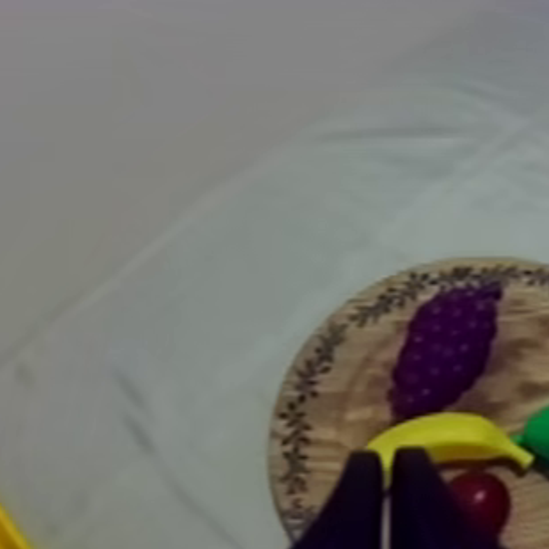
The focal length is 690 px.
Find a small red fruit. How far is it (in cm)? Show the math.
Position in the image: (489, 493)
Edges: (467, 473), (502, 525)
Size in the image = √((502 - 467)² + (525 - 473)²) = 63 px
Real size ≈ 4.3 cm
Distance from the camera = focal length × real size / size in the image = 690 × 4.3 / 63 = 47.1 cm
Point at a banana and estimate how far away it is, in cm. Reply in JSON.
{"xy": [461, 437], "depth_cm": 48.7}
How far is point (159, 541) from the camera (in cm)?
50.7
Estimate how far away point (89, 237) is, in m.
0.659
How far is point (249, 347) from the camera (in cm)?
61.0
